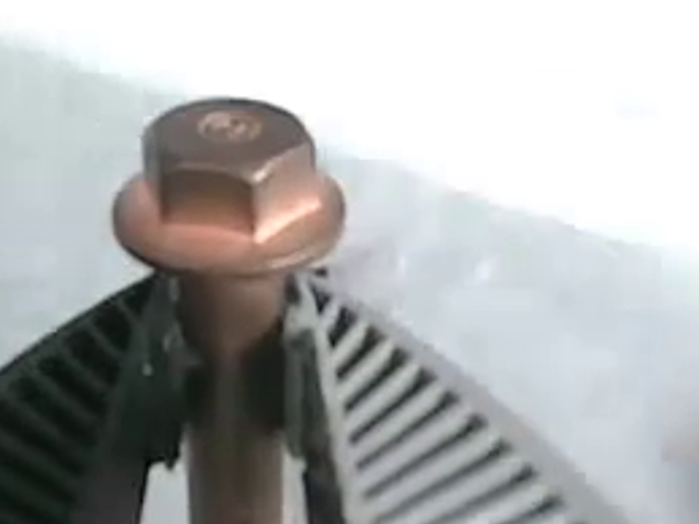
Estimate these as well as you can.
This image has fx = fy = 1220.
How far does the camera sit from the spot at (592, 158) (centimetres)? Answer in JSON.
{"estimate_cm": 49.4}
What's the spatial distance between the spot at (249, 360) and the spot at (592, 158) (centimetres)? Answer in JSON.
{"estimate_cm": 39.0}
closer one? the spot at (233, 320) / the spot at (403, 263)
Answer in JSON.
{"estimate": "spot at (233, 320)"}
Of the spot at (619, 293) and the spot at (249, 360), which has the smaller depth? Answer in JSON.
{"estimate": "spot at (249, 360)"}
